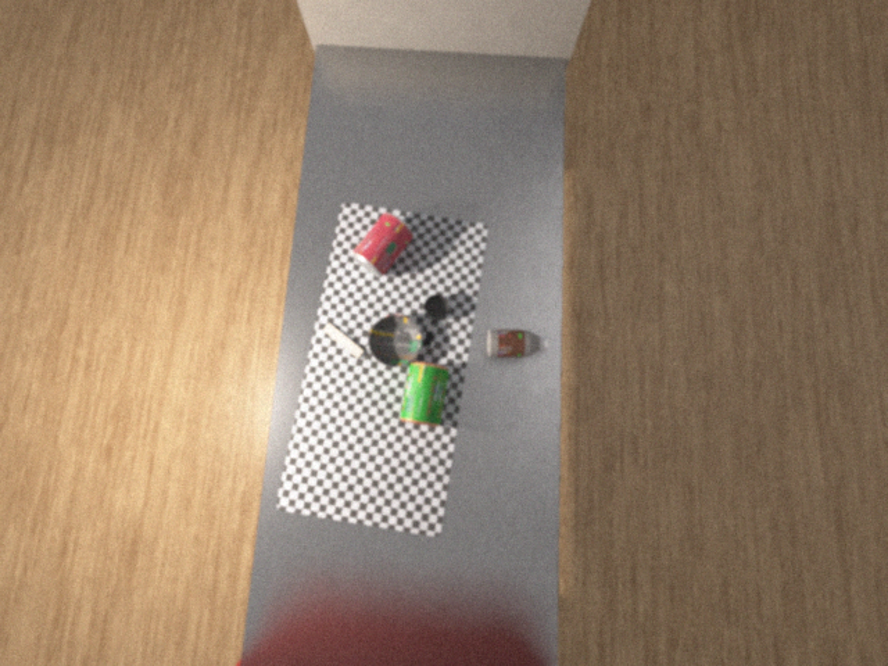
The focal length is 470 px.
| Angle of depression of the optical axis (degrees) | 80 |
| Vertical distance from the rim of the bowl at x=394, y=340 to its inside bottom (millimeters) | 25 |
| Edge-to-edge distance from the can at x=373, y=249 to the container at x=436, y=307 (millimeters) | 96 |
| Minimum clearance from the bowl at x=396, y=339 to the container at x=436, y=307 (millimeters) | 29 |
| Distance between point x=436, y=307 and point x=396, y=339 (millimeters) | 102 |
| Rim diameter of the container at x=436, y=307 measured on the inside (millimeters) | 48 |
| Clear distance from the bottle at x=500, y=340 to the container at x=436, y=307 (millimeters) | 87 |
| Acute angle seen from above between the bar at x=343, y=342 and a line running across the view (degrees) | 39 |
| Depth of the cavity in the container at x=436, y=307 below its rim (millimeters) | 20 |
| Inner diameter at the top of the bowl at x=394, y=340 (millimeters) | 99 |
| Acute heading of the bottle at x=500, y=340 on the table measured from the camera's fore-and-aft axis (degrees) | 89 |
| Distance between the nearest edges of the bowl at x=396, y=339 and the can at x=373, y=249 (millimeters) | 78 |
